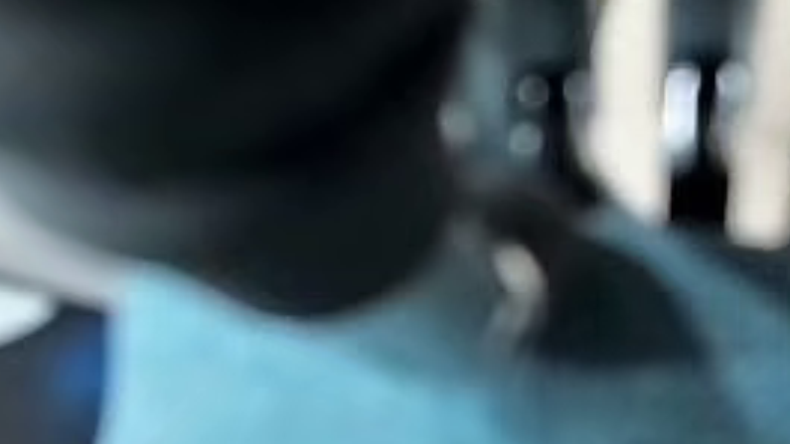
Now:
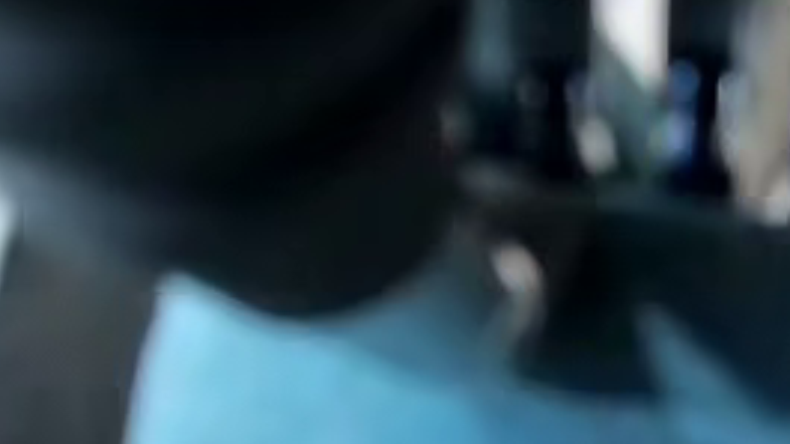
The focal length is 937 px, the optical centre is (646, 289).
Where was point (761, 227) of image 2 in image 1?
moved
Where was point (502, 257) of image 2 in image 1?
on the gripper
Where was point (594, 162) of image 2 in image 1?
on the gripper
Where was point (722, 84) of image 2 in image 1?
on the gripper
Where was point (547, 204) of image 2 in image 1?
on the gripper
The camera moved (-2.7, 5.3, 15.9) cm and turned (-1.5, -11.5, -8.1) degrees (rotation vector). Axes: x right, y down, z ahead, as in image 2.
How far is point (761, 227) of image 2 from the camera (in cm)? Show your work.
Match in image 1: it moved, so can't triangulate
Depth by eye ≈ 9.9 cm
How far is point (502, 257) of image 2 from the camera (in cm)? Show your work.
Match in image 1: it moves with the camera, so can't triangulate
Depth by eye ≈ 9.3 cm
